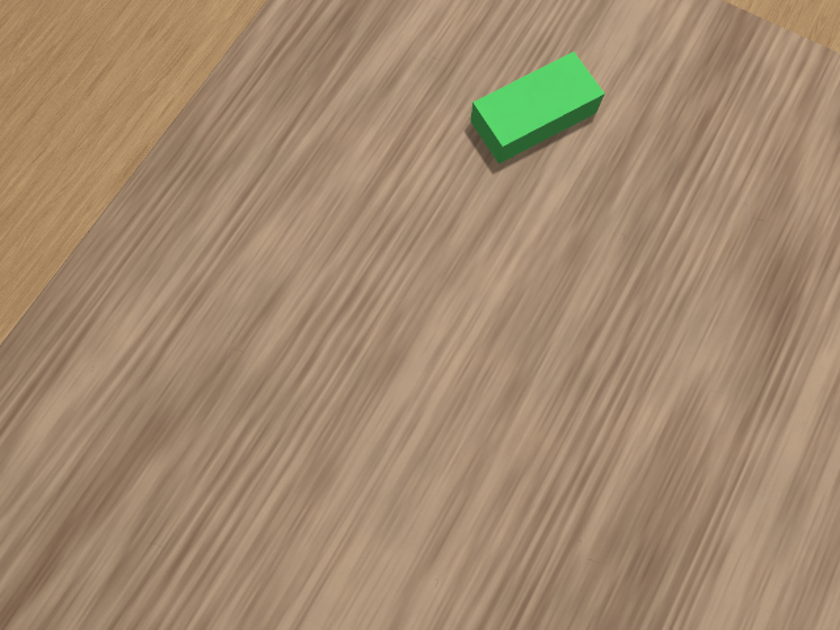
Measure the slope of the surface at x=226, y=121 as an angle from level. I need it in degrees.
0
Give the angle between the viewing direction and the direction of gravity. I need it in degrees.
16
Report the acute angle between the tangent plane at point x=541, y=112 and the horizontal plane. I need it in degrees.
0
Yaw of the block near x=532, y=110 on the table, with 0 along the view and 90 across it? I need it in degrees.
61
